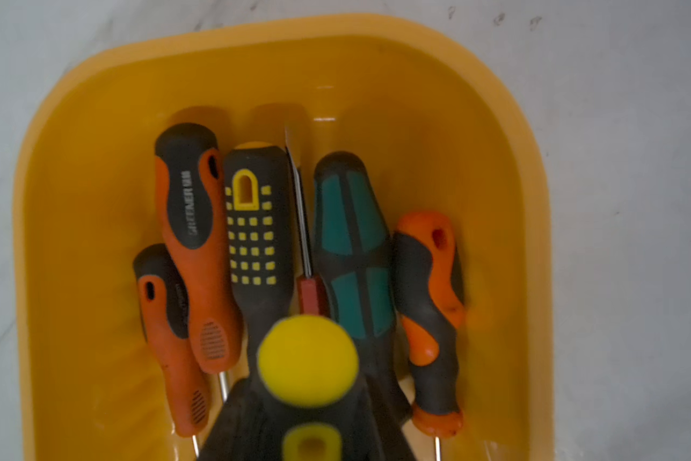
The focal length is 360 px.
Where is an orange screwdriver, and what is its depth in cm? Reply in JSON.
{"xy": [188, 171], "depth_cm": 14.4}
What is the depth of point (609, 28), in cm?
13.5
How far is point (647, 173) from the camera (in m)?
0.133
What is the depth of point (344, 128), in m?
0.155
